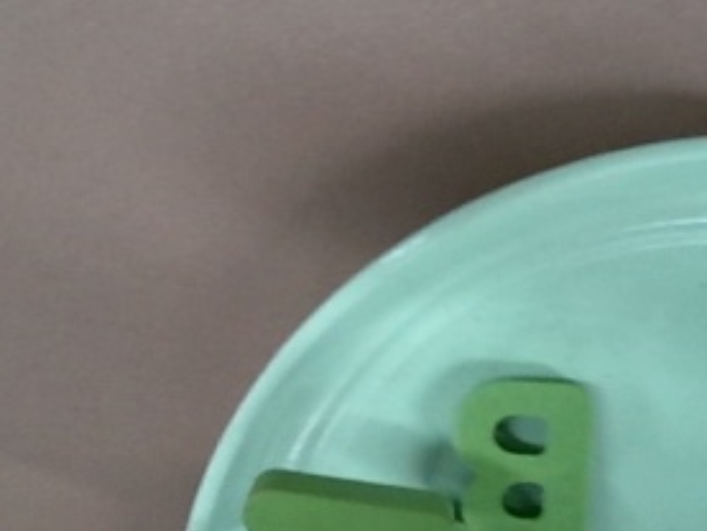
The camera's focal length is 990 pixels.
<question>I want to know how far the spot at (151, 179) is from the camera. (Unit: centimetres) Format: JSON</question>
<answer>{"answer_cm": 19.2}</answer>
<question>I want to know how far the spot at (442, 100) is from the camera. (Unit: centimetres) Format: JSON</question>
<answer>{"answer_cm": 18.1}</answer>
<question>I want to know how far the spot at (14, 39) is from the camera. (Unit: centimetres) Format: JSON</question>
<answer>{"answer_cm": 19.0}</answer>
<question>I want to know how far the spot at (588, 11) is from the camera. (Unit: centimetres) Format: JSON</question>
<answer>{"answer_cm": 17.4}</answer>
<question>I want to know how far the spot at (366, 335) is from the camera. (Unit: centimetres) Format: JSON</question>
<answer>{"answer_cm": 17.7}</answer>
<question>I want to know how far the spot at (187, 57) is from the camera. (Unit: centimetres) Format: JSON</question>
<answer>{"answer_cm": 18.6}</answer>
